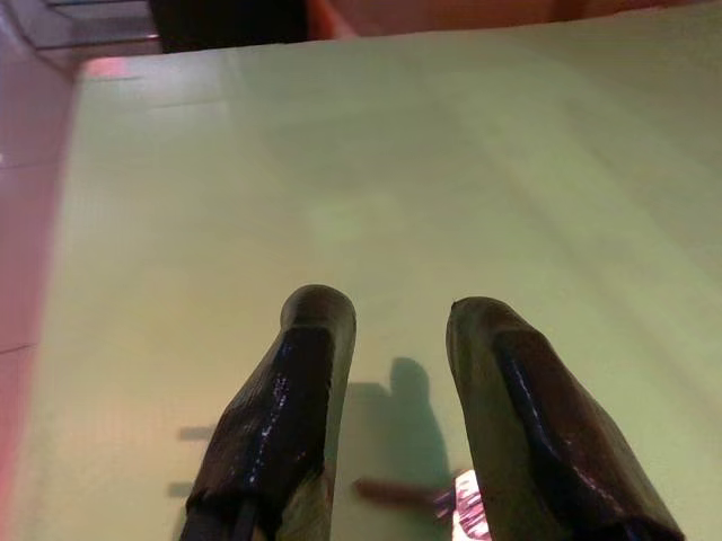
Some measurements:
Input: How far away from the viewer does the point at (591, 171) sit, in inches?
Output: Somewhere near 10.4 in.
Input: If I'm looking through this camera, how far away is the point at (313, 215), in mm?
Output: Its depth is about 224 mm.
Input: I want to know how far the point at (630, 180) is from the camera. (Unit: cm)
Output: It's roughly 25.9 cm from the lens.
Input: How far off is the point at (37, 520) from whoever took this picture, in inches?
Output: Somewhere near 5.1 in.
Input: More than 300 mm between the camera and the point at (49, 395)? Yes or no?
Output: No.
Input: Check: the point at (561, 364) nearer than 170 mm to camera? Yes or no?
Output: Yes.
